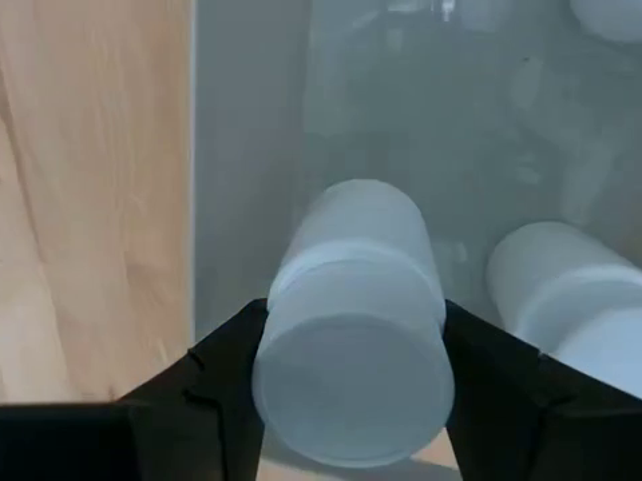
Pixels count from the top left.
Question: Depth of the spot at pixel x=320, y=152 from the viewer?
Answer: 17 cm

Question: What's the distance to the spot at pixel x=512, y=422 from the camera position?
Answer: 7 cm

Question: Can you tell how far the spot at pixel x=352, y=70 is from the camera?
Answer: 16 cm

